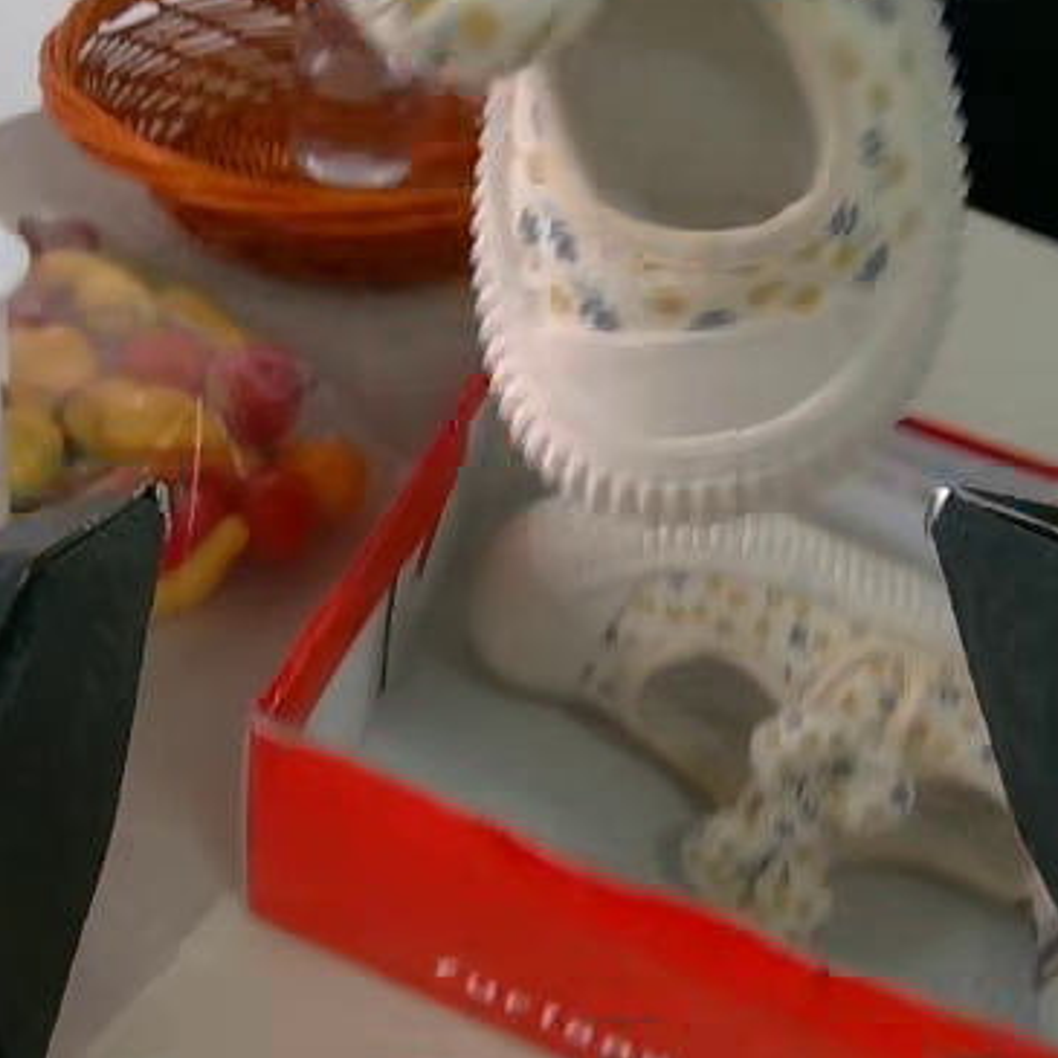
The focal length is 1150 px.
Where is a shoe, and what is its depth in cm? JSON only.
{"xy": [836, 743], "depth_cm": 25.8}
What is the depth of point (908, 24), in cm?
15.3
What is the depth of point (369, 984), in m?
0.271
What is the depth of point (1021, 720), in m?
0.088
